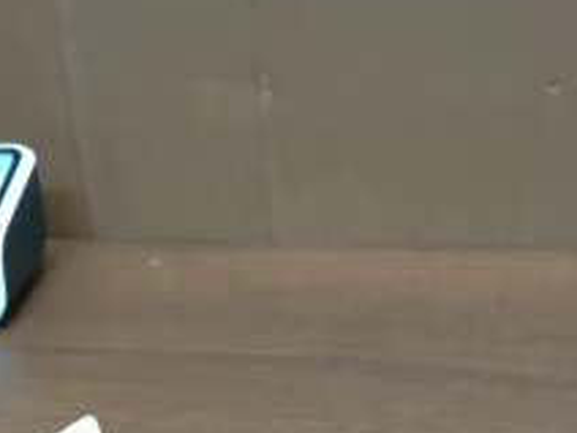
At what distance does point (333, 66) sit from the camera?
23.66 inches

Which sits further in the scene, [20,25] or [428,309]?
[20,25]

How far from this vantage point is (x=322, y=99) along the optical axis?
2.002 feet

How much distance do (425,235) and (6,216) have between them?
0.935 ft

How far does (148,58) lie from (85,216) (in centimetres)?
13.9

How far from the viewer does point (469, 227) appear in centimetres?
61.9

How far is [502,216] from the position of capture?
2.001 feet

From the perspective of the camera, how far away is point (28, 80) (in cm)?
65.8

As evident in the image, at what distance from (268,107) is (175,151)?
0.08 m

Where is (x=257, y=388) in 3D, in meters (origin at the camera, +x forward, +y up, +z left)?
(0.471, -0.093, 0.017)

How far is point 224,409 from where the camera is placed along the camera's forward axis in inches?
17.85

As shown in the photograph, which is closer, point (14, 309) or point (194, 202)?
point (14, 309)

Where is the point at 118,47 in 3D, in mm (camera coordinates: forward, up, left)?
(632, 119, 121)

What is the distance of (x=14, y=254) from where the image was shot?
0.57 metres

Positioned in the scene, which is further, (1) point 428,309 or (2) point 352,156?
(2) point 352,156

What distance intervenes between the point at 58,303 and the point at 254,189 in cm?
16.3

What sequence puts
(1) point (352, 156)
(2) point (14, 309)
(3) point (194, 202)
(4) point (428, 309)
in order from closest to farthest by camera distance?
(4) point (428, 309), (2) point (14, 309), (1) point (352, 156), (3) point (194, 202)

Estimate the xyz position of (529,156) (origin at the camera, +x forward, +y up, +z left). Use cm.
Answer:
(59.2, 3.9, -15.9)

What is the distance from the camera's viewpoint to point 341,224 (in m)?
0.64

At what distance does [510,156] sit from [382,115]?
8.9cm

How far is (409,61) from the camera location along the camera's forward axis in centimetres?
58.7

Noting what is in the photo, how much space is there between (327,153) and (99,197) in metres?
0.18

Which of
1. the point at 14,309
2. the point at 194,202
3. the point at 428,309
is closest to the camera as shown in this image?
the point at 428,309
